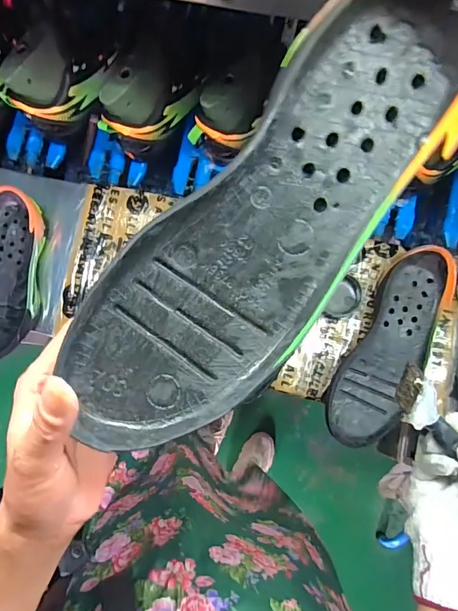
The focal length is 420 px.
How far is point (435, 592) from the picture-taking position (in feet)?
1.146

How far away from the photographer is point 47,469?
0.192 m

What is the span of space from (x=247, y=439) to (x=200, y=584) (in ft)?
3.058

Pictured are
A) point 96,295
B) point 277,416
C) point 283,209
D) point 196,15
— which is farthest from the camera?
point 277,416

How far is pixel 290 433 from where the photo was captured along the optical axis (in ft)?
4.199

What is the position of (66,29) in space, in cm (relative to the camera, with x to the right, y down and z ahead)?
(-21.8, -36.0, 57.7)

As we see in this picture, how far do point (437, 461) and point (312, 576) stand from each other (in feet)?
0.643

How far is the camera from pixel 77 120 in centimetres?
65.1

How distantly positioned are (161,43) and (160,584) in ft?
2.024

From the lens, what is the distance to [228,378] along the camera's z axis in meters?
0.229

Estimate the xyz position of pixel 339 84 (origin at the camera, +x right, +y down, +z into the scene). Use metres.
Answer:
(0.051, -0.104, 0.217)

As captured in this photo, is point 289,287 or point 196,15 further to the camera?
point 196,15

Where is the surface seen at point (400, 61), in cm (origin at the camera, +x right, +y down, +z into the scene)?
(8.1, -11.5, 22.2)

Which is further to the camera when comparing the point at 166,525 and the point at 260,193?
the point at 166,525

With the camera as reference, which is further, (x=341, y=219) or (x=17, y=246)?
(x=17, y=246)

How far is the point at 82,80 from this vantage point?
2.033 feet

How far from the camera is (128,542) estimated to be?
16.98 inches

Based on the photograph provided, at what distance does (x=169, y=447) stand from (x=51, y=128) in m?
0.533

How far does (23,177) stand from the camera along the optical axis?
0.641 meters

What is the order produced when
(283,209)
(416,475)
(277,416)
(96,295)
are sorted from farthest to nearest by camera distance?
(277,416)
(416,475)
(283,209)
(96,295)

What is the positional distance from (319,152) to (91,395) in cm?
16.9

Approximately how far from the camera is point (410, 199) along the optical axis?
667 mm

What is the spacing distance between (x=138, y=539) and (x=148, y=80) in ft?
1.859
